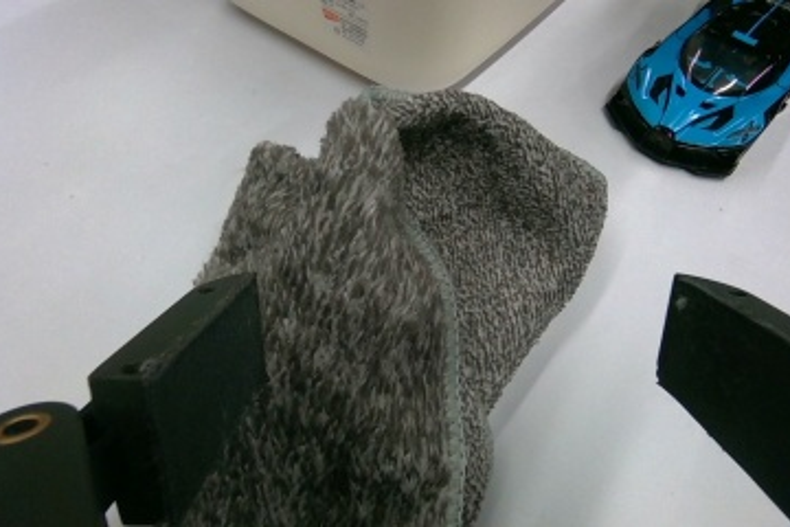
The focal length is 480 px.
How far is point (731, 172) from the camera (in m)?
0.22
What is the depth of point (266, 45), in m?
0.26
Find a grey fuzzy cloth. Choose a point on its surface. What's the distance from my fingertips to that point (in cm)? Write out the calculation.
Where the fingertips would meet: at (462, 290), depth ≈ 11.2 cm
Grey fuzzy cloth: at (479, 211), depth ≈ 18.0 cm
Ahead = object depth − fingertip depth = 18.0 − 11.2 = 6.8 cm
Right of the fingertips ≈ 1.3 cm
Down from the fingertips ≈ -2.6 cm
Total distance = √(ahead² + right² + down²) = √(6.8² + 1.3² + (-2.6)²) = 7.4 cm
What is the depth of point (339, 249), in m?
0.11
